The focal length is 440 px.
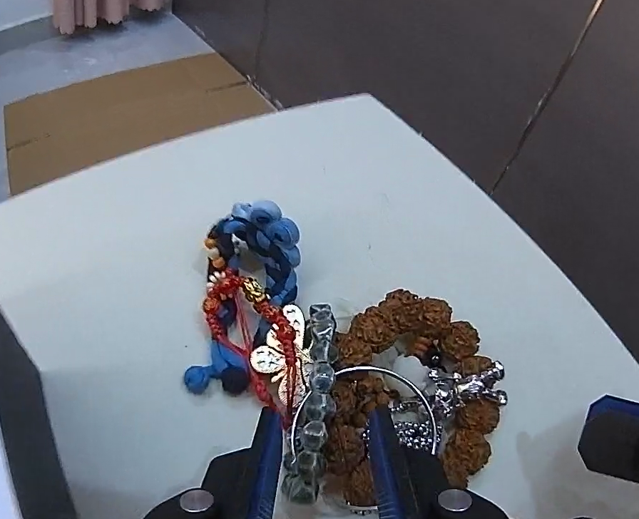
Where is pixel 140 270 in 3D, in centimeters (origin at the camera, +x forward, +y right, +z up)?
(19.6, -8.5, -0.4)

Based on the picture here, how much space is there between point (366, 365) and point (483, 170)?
23.92 inches

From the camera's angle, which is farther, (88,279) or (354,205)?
(354,205)

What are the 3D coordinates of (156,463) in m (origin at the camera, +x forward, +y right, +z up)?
(0.143, -0.062, -0.075)

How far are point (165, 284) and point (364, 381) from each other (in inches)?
3.97

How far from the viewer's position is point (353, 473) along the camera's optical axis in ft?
0.47

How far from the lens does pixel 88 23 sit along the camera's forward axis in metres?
1.21

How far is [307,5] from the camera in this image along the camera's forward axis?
0.88 metres

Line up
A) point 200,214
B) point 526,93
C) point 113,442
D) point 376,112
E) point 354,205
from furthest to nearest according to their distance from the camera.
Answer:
1. point 526,93
2. point 376,112
3. point 354,205
4. point 200,214
5. point 113,442

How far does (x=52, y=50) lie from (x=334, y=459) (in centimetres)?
161.8

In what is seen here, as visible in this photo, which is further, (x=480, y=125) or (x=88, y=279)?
(x=480, y=125)

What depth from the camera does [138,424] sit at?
15.1 cm

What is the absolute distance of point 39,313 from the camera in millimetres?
169

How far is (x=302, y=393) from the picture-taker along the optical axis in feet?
0.51

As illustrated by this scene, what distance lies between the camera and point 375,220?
0.814 ft

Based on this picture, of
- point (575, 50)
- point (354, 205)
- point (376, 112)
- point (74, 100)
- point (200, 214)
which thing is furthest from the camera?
point (74, 100)

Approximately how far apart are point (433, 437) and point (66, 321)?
16.5 cm

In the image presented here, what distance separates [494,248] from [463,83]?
1.654 feet

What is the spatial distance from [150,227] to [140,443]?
111 millimetres

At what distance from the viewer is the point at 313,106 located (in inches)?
12.33

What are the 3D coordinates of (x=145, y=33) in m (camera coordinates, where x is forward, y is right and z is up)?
(1.335, -0.614, 0.823)

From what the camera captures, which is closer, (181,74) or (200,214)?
(200,214)

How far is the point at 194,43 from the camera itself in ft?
4.34
